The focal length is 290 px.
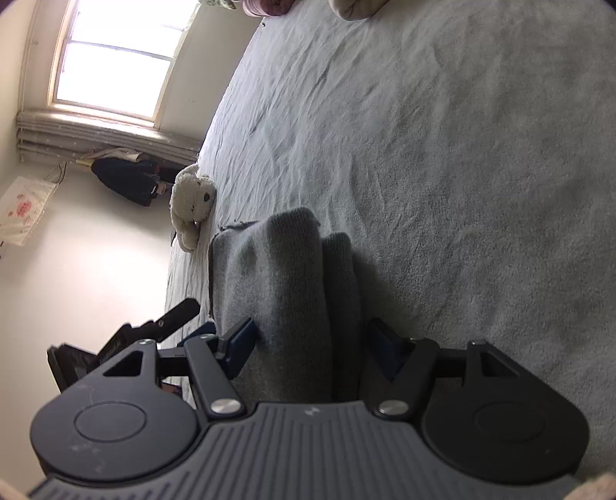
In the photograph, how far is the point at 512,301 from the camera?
0.088 metres

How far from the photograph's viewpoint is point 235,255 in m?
0.176

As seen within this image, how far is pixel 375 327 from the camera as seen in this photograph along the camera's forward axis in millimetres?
122

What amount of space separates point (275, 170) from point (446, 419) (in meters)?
0.328

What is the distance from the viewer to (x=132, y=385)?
0.058 metres

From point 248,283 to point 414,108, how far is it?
0.143 metres

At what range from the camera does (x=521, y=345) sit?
0.080m

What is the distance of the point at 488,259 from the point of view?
3.96 inches

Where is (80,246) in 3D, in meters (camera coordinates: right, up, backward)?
(-1.903, 0.075, -1.822)

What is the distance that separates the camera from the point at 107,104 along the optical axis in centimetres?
197.6

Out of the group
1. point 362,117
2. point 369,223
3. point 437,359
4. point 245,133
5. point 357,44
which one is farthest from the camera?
point 245,133

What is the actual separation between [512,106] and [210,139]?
1.318 metres

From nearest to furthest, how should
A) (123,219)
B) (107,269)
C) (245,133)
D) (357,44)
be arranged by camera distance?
(357,44) → (245,133) → (107,269) → (123,219)

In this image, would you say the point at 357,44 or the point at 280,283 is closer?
the point at 280,283

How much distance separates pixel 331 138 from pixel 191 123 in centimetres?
260.6

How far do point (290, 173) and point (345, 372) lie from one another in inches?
8.67

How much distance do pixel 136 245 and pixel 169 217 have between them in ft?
1.559

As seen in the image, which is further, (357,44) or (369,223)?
(357,44)

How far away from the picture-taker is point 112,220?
2131 mm

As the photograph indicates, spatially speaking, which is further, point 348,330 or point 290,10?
point 290,10

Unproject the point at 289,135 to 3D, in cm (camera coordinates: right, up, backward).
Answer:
(-2.5, 14.6, -32.8)

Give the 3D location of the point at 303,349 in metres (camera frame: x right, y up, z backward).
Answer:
(-0.003, -0.040, -0.119)

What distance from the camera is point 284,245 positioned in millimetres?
129
